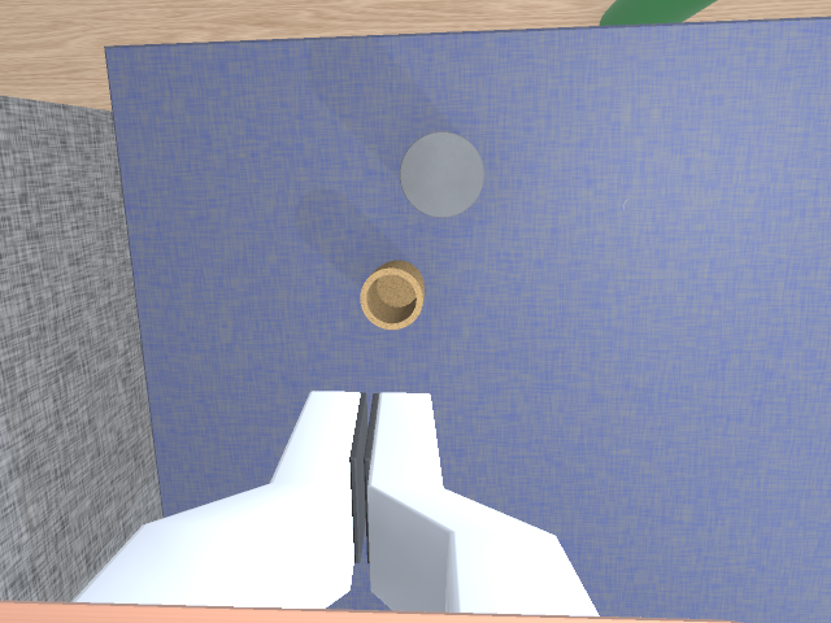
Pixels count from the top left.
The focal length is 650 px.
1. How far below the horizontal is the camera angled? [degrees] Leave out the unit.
76
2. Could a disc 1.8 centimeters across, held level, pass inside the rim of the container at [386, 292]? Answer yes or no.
yes
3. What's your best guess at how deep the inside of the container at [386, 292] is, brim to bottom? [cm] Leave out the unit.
4.2
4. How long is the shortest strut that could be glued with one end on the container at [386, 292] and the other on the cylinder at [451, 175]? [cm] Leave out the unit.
3.9
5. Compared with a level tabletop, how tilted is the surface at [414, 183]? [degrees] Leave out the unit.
0
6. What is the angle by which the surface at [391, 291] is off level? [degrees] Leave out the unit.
0
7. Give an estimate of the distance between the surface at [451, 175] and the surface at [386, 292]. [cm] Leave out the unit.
10.9
